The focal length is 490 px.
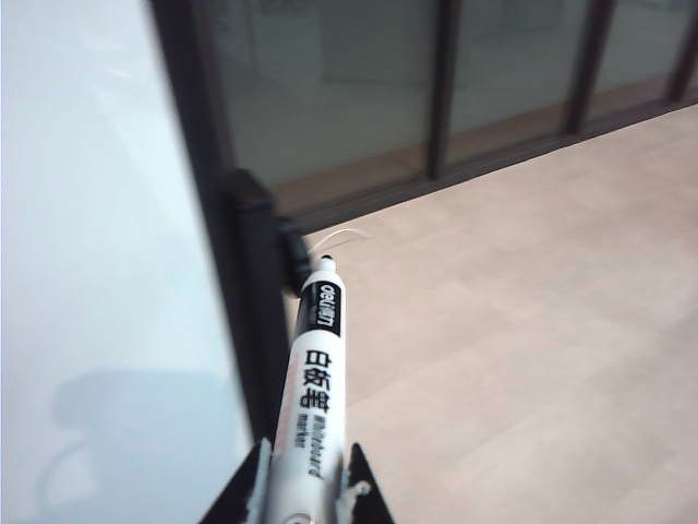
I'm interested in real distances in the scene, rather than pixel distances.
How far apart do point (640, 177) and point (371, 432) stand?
2322 millimetres

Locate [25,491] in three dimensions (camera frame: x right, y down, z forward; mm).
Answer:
(-182, 128, 273)

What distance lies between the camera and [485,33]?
2.28 m

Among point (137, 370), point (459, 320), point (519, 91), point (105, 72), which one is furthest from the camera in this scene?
point (519, 91)

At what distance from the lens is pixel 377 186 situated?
8.075 ft

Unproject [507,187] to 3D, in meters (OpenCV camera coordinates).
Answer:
(0.837, -0.402, 2.728)

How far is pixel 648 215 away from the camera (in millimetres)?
2507

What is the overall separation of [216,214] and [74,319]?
0.08 metres

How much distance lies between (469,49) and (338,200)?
2.989 ft

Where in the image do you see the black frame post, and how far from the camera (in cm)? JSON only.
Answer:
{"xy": [236, 284], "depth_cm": 27.3}

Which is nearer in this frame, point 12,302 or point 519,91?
point 12,302

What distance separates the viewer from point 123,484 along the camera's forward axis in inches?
12.16

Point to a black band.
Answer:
[321,309]

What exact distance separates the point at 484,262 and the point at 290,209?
0.90m

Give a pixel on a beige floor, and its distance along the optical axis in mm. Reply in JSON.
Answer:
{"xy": [522, 329], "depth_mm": 1836}

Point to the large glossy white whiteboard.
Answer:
[97, 239]

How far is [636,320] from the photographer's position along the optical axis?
1.87m

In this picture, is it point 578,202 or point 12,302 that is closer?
point 12,302

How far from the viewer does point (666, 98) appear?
3474mm

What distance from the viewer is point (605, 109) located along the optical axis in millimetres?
3154

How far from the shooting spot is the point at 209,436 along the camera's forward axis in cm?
32.7
